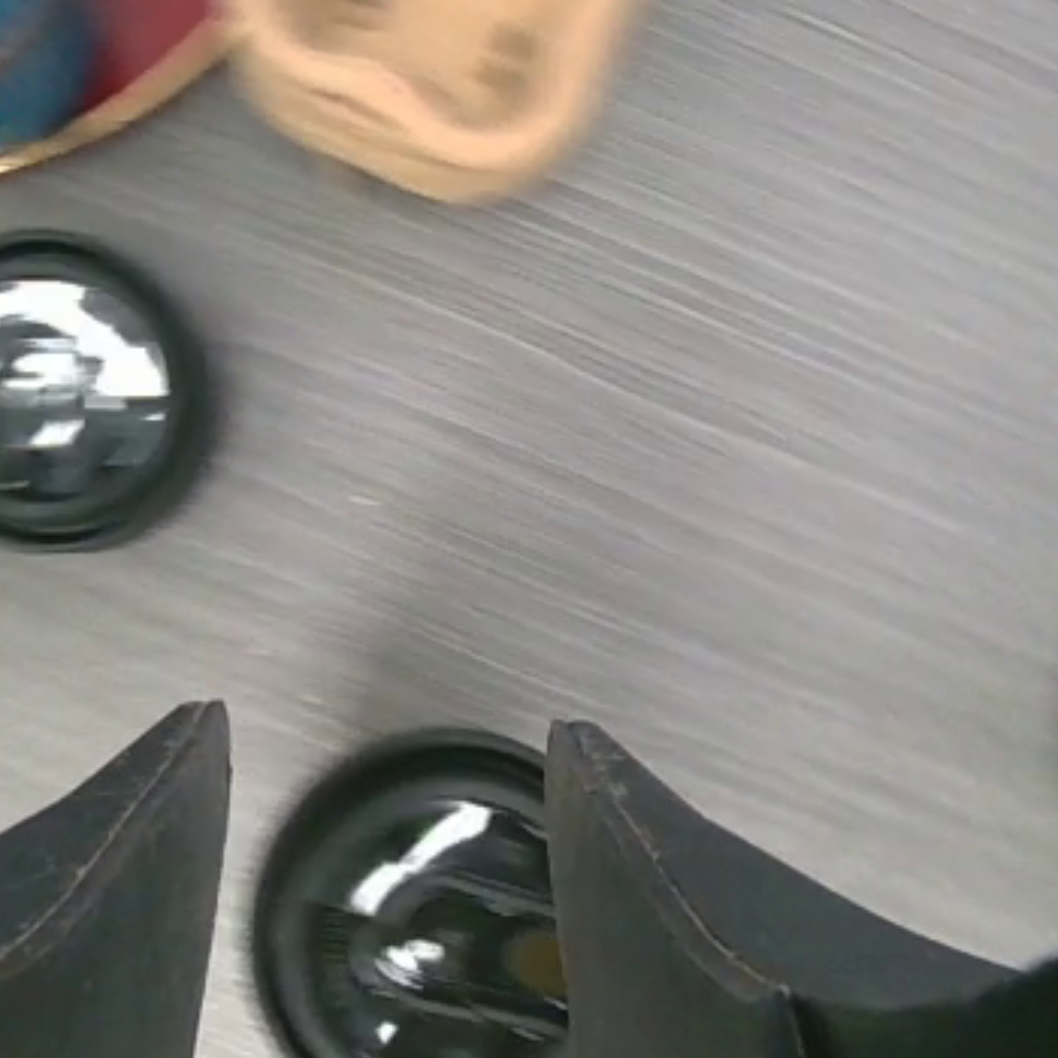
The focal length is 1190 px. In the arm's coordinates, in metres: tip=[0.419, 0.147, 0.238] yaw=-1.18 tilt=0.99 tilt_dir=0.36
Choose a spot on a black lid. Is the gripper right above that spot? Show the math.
Black lid: at (52, 382)
Going straight down, the gripper lands at: (354, 740)
Gap right in the image: about -0.084 m
Gap up in the image: about 0.095 m
Image right, in the arm's axes = (cos(yaw), sin(yaw)) = (cos(-1.18), sin(-1.18)) = (0.381, -0.925)
Image up, in the arm's axes = (-sin(yaw), cos(yaw)) = (0.925, 0.381)
Move = gap right * image right + gap up * image up = -0.084 * (0.381, -0.925) + 0.095 * (0.925, 0.381) = (0.056, 0.114) m
Target = tip + move = (0.419, 0.147) + (0.056, 0.114) = (0.475, 0.261) m
Distance to move = sqrt(0.056^2 + 0.114^2) = 0.127 m
Lined up (within 0.02 m)? 0.127 >= 0.02, so no
